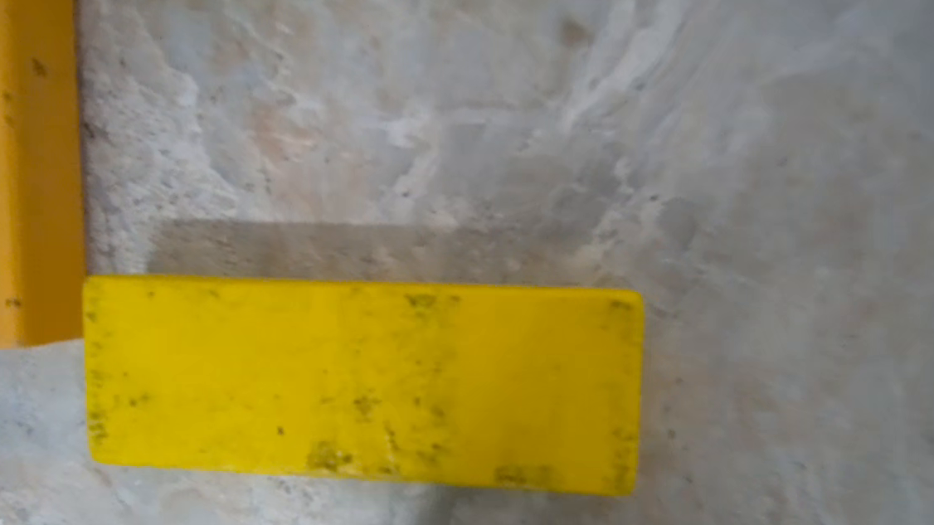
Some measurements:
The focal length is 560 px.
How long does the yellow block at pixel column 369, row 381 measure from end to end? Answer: Roughly 0.090 metres.
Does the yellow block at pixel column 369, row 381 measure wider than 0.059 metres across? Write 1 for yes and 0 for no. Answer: 0
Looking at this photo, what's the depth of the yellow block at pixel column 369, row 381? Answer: About 0.089 metres.
